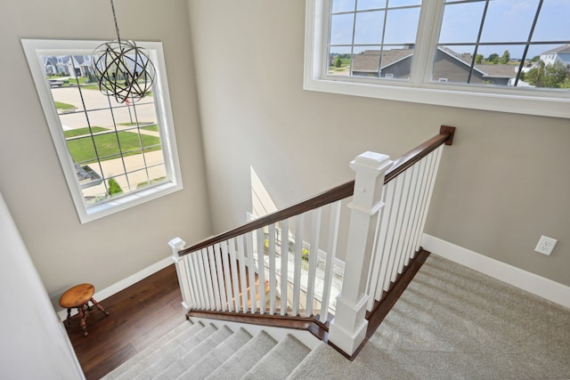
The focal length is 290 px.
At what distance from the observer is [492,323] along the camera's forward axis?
169cm

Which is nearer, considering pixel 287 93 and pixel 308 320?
pixel 308 320

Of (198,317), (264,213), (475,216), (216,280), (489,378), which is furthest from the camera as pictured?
(264,213)

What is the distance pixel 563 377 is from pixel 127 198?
13.7 feet

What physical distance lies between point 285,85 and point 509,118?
1.86 metres

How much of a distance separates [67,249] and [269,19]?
336 cm

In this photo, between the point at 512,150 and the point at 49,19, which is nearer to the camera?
the point at 512,150

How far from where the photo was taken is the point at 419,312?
1752 millimetres

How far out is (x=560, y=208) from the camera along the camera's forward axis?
1.72m

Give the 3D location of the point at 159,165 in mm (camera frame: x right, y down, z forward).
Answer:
(-1727, -332, 4047)

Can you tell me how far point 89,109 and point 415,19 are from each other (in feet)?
10.8

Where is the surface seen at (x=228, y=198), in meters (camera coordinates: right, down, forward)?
(-0.81, 0.11, 4.18)

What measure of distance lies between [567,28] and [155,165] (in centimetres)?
413

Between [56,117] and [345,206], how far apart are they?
2.99m

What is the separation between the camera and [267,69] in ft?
9.79

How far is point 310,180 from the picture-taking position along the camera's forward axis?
3.02 meters

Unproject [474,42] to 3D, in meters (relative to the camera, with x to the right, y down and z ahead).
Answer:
(1.23, -0.96, 1.91)

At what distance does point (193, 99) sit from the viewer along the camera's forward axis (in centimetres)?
393

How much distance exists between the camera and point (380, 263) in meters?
1.56

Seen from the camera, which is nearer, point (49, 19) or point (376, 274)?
point (376, 274)

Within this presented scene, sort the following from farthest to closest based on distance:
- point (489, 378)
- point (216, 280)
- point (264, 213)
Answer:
point (264, 213) > point (216, 280) > point (489, 378)

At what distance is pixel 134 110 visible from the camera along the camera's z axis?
142 inches

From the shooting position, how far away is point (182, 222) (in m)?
4.38
